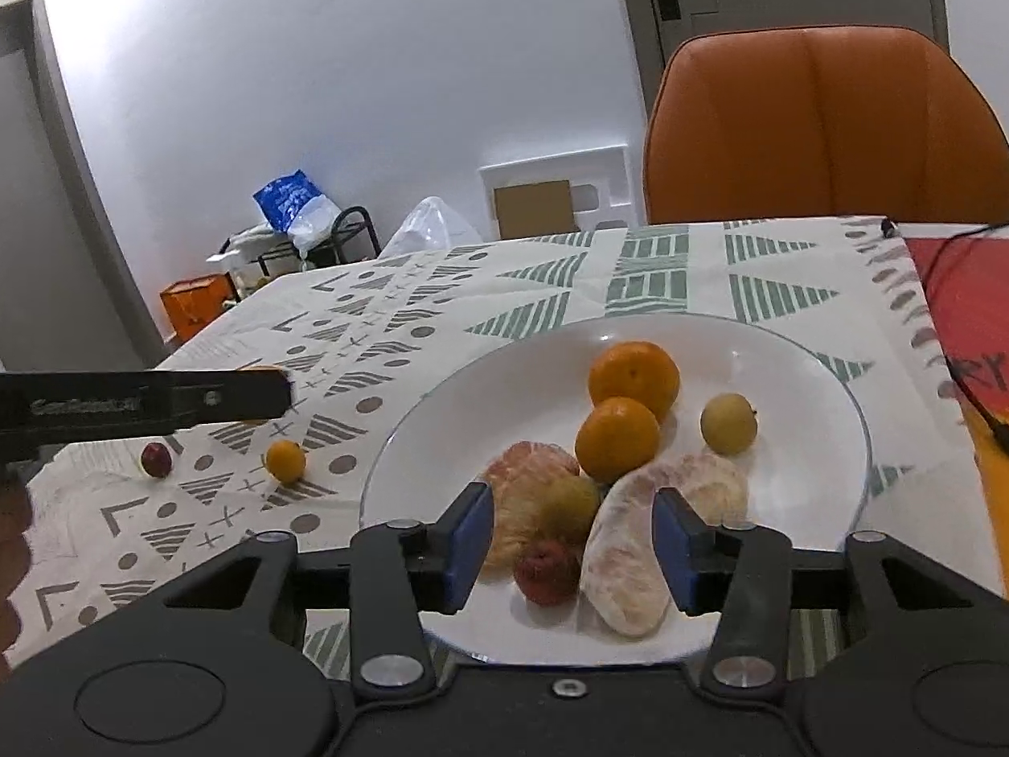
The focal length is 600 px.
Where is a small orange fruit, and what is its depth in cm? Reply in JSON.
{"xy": [617, 438], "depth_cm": 24.3}
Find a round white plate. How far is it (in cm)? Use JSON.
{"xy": [527, 391], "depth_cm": 30.6}
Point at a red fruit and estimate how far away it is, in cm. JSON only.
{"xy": [545, 573], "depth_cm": 20.6}
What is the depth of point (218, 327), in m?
0.569
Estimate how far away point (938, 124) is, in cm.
59.7
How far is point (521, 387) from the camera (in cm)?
30.6
